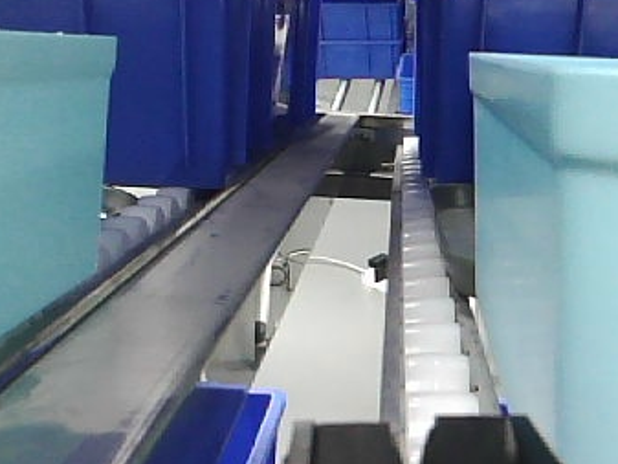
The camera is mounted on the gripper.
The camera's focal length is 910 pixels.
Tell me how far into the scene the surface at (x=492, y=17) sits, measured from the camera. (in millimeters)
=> 610 mm
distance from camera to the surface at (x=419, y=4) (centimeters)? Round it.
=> 67 cm
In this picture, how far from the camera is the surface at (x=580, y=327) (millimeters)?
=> 194 mm
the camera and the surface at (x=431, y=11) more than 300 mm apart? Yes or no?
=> Yes
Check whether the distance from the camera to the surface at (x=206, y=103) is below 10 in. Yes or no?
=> No
